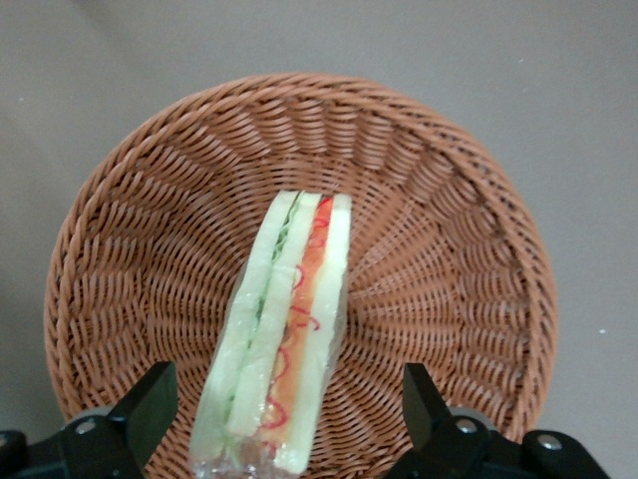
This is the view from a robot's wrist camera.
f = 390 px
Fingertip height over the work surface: 10.9 cm
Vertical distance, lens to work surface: 26.6 cm
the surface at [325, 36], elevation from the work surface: 0.0 cm
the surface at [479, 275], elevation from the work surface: 2.9 cm
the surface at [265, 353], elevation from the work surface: 10.5 cm
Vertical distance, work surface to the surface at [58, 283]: 4.9 cm
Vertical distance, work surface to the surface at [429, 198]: 2.1 cm
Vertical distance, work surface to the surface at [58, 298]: 5.1 cm
